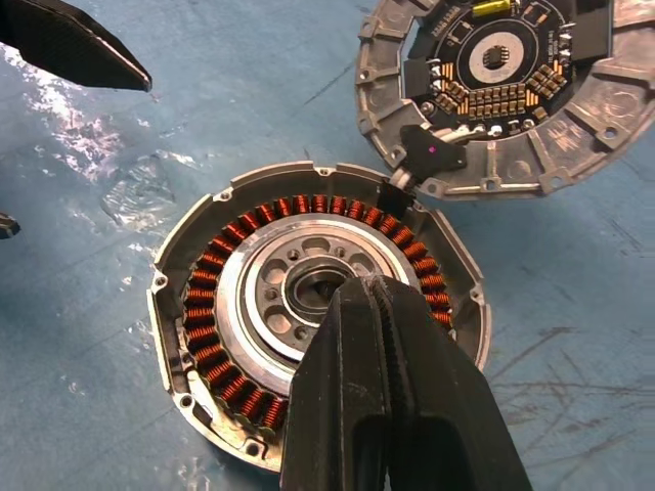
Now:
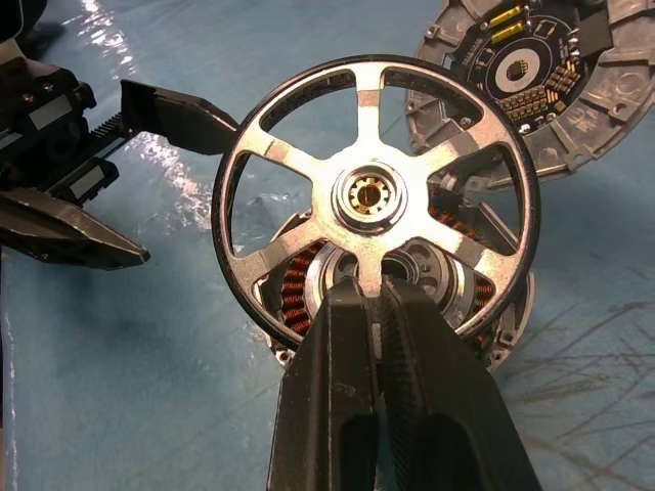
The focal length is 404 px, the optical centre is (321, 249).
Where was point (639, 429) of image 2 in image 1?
[557, 463]
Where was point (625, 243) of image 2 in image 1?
[556, 261]
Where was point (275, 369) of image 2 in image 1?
[167, 393]
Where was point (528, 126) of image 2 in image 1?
[500, 128]
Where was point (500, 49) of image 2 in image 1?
[480, 26]
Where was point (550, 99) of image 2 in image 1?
[528, 102]
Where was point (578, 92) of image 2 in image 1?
[563, 101]
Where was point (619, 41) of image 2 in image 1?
[619, 51]
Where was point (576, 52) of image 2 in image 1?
[566, 52]
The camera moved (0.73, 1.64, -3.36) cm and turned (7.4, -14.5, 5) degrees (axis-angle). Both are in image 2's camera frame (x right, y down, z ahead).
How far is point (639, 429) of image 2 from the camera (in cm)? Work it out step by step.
Match in image 1: (557, 463)
Lens distortion: small
Without the rotation = (557, 463) rotated by (-7.4, 14.5, -5) degrees = (785, 564)
Parallax in x = 785 - 639 = 146 px
Pixels from centre = 785 - 321 = 464 px
Depth = (focal length · move right - pixels from centre · move ahead) / parallax = (404 · 0.73 - 464 · (-3.36)) / 146 = (294.92 - (-1559.04)) / 146 = 1853.96 / 146 = 12.7 cm
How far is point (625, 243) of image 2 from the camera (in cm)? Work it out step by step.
Match in image 1: (556, 261)
Lens distortion: small
Without the rotation = (556, 261) rotated by (-7.4, 14.5, -5) degrees = (727, 292)
Parallax in x = 727 - 625 = 102 px
Pixels from centre = 727 - 321 = 406 px
Depth = (focal length · move right - pixels from centre · move ahead) / parallax = (404 · 0.73 - 406 · (-3.36)) / 102 = (294.92 - (-1364.16)) / 102 = 1659.08 / 102 = 16.3 cm
